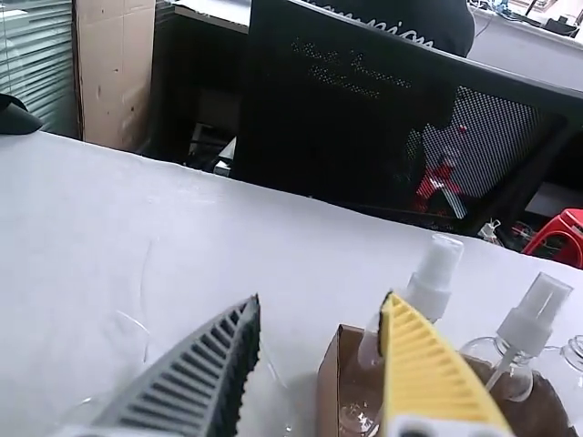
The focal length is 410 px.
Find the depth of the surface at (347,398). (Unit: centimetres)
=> 33.0
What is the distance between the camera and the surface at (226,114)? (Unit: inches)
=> 84.3
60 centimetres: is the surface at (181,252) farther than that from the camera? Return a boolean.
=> false
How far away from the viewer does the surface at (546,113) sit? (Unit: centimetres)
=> 65.3
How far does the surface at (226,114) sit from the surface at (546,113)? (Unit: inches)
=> 67.3
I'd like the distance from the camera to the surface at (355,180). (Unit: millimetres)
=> 800
